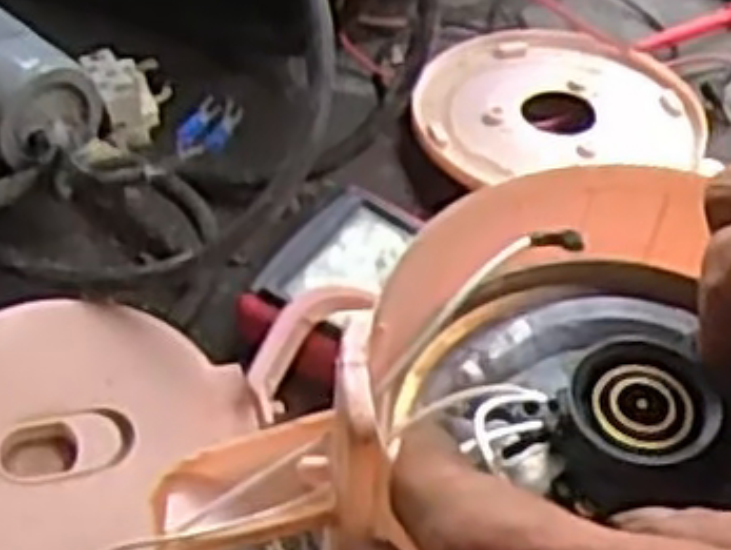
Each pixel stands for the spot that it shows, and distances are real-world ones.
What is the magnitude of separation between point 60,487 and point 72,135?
14.9 centimetres

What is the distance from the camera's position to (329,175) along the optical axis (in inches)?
26.07

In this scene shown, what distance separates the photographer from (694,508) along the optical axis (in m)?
0.307

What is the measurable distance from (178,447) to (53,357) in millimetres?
62

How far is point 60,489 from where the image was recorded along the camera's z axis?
51.8 centimetres

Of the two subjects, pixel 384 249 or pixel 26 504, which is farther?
pixel 384 249

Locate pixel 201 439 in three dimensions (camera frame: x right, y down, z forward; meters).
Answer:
(-0.062, 0.062, 0.532)

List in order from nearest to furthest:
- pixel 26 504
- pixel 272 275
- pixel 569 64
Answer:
pixel 26 504 < pixel 272 275 < pixel 569 64

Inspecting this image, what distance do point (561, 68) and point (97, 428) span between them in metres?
0.324

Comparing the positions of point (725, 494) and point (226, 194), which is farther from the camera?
point (226, 194)

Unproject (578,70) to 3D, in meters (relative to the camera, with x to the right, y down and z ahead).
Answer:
(0.110, -0.105, 0.727)

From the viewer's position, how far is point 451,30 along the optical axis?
2.532 ft

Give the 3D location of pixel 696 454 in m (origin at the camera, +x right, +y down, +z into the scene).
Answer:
(0.077, 0.041, 0.322)

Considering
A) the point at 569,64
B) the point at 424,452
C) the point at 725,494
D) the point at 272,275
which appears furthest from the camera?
the point at 569,64

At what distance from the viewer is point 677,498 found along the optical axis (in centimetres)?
31.7

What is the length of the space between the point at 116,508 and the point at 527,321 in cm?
21.2

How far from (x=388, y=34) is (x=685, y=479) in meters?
0.465

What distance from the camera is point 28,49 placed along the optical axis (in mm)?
588

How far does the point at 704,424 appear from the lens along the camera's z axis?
32.7 centimetres

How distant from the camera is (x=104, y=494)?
1.700 ft

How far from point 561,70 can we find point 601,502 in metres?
0.435

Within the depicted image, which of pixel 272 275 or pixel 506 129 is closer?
pixel 272 275

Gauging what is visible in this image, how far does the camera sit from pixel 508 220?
37.0 centimetres
